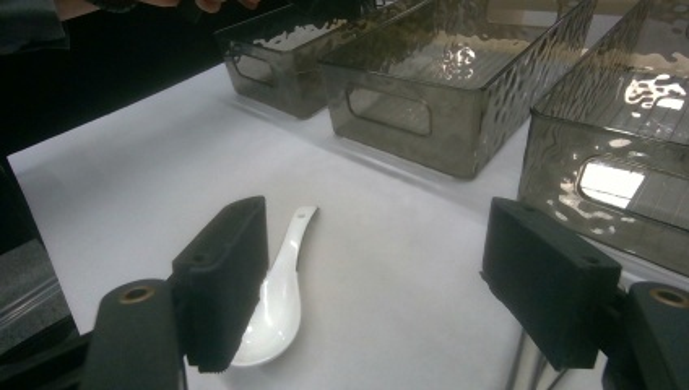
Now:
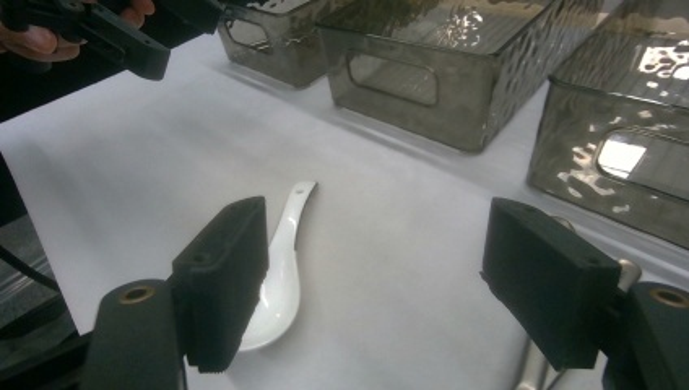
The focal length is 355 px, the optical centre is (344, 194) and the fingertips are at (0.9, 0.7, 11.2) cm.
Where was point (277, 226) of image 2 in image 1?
[279, 250]
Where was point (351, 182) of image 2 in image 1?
[351, 207]
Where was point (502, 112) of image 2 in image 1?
[492, 141]
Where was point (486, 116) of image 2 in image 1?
[476, 145]
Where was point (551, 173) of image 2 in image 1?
[539, 197]
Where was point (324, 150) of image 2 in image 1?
[324, 177]
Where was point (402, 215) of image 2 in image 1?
[399, 237]
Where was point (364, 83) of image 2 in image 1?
[363, 115]
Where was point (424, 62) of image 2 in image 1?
[418, 96]
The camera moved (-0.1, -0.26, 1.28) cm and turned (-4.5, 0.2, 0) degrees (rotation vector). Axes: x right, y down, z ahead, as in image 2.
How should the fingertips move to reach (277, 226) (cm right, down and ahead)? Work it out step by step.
In image 1: (279, 250)
Lens distortion: small
With the camera's turn undone = (279, 250) rotated by (4.5, -0.2, 0) degrees = (278, 222)
Shift in y = 222 - 226 = -4 px, too small to triangulate
Depth by eye: about 23.7 cm
Right of the camera = (x - centre x) * depth / focal length = (277 - 344) * 23.7 / 355 = -4.5 cm
Down from the camera = (y - centre y) * depth / focal length = (226 - 194) * 23.7 / 355 = 2.1 cm
From the fingertips = (right, down, depth) - fingertips = (-4.5, 2.1, 23.7) - (0.9, 0.7, 11.2) = (-5.4, 1.4, 12.5) cm
If I closed now, would that point be between the fingertips? no
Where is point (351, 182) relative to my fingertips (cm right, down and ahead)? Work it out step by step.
In image 1: (351, 207)
Lens distortion: small
With the camera's turn undone = (351, 207) rotated by (4.5, -0.2, 0) degrees = (350, 179)
Shift in y = 179 - 182 = -3 px, too small to triangulate
Depth by eye: about 26.4 cm
Right of the camera = (x - centre x) * depth / focal length = (351 - 344) * 26.4 / 355 = 0.5 cm
Down from the camera = (y - centre y) * depth / focal length = (182 - 194) * 26.4 / 355 = -0.9 cm
From the fingertips = (right, down, depth) - fingertips = (0.5, -0.9, 26.4) - (0.9, 0.7, 11.2) = (-0.4, -1.6, 15.2) cm
If I closed now, would that point be between the fingertips? no
